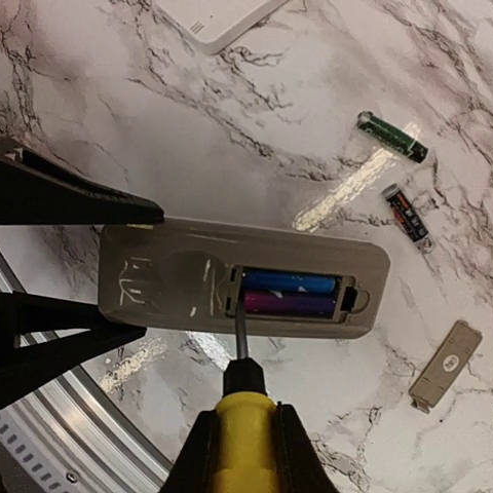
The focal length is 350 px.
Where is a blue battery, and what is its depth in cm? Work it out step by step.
Location: (258, 279)
Edge pixels: (242, 279), (335, 284)
Span in the image = sqrt((335 - 242)^2 + (284 - 279)^2) = 93 px
Physical span: about 4.1 cm
Depth = focal length * physical span / span in the image = 350 * 4.1 / 93 = 15.4 cm
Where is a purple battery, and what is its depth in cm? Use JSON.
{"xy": [258, 302], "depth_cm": 14.8}
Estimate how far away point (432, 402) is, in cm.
18.5
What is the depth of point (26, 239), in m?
0.210
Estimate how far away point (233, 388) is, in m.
0.098
